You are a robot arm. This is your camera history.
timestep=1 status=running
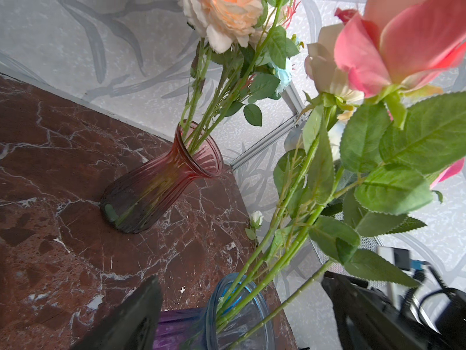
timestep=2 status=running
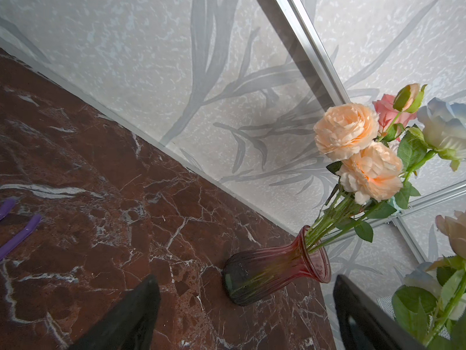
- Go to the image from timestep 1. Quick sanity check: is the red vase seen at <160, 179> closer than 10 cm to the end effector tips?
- no
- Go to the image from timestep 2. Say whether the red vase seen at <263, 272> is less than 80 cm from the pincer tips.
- yes
